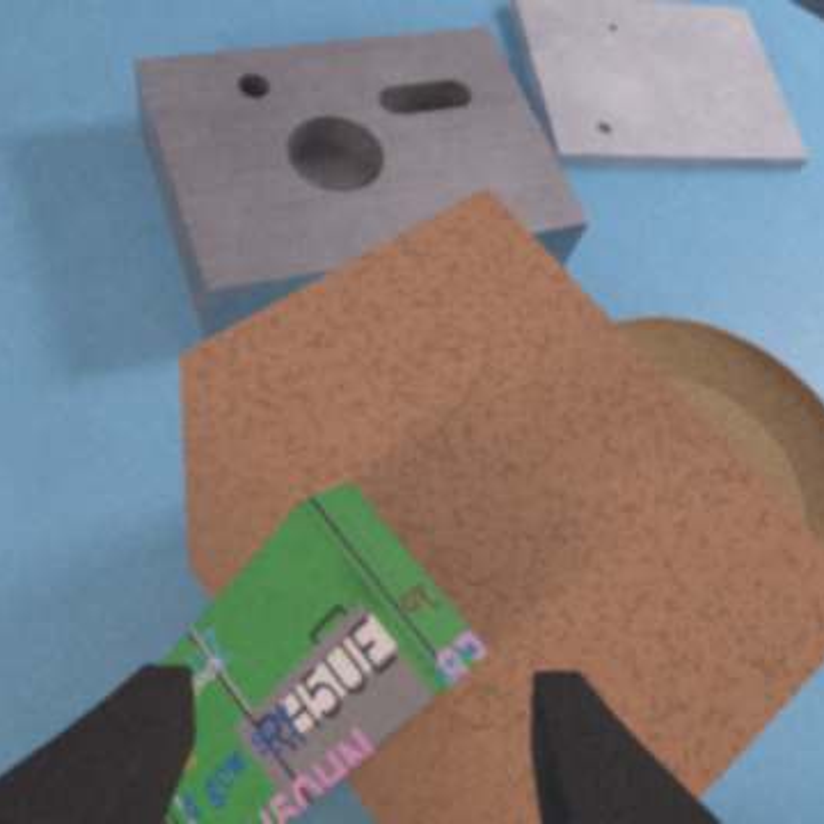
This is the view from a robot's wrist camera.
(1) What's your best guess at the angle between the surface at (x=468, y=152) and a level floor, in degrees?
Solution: 0
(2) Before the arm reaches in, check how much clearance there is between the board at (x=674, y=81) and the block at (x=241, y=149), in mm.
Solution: 25
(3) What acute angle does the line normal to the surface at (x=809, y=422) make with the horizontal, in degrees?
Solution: 56
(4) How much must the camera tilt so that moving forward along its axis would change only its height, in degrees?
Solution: 29
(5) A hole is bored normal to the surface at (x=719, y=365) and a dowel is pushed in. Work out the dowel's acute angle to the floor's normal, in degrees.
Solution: 30
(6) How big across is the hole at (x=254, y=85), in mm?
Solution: 13
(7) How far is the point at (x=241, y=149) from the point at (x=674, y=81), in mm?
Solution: 247
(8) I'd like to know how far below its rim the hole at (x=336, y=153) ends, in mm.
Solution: 20
